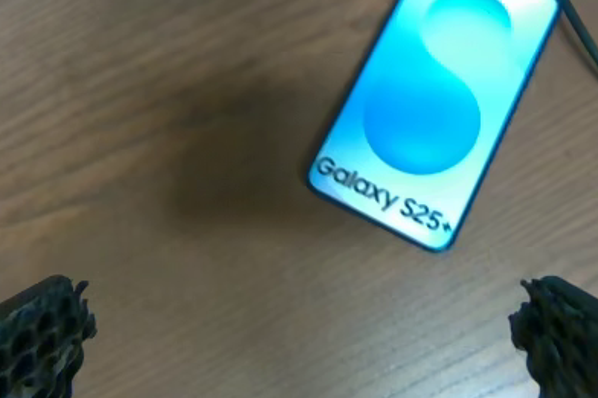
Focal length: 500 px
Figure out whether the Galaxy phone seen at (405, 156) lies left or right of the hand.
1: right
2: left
1
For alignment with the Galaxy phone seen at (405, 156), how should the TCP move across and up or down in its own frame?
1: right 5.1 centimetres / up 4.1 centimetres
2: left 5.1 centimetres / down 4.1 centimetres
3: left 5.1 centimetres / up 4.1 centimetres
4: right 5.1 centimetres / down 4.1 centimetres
4
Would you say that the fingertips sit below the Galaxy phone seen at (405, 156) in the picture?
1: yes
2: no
1
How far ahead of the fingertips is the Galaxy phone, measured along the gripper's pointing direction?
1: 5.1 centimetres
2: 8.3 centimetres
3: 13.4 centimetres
3
